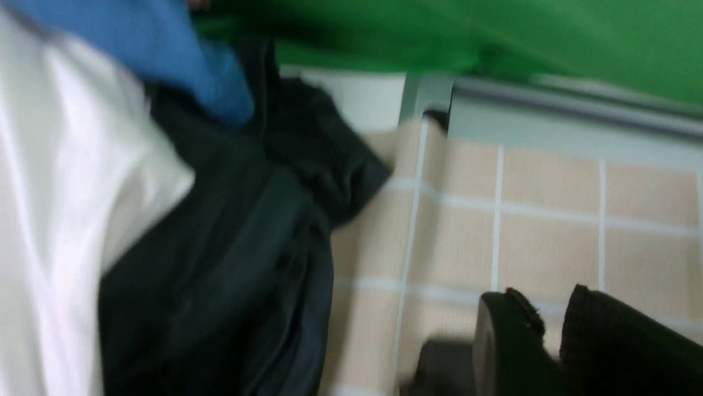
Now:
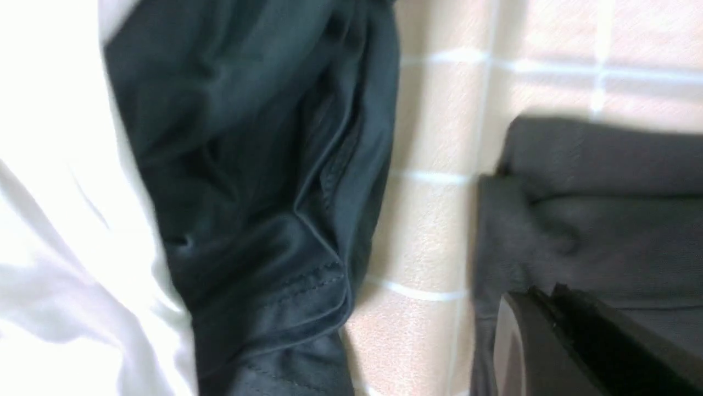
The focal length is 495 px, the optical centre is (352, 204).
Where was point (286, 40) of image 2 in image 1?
[241, 278]
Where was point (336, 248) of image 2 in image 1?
out of view
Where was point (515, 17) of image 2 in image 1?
[425, 254]
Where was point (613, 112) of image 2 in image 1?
hidden
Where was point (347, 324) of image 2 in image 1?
out of view
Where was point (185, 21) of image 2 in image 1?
[161, 264]
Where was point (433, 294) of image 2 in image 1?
out of view
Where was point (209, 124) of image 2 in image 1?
[167, 347]
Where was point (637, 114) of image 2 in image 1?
hidden
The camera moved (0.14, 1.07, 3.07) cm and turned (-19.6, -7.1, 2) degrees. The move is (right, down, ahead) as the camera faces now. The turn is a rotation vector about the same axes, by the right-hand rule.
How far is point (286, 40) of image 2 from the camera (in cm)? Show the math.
In image 1: (241, 278)
Lens distortion: small
With the camera's turn undone = (241, 278) rotated by (19.6, 7.1, -2) degrees = (304, 110)
Disparity in y = 110 - 40 = 70 px
Pixels from centre = 110 - 204 = -94 px
Depth = (focal length * move down - pixels from centre * move ahead) / disparity = (495 * 1.07 - (-94) * 3.07) / 70 = (529.65 - (-288.58)) / 70 = 818.23 / 70 = 11.7 cm
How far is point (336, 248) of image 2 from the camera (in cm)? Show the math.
In image 1: out of view, so can't triangulate
Estimated depth: about 15.4 cm
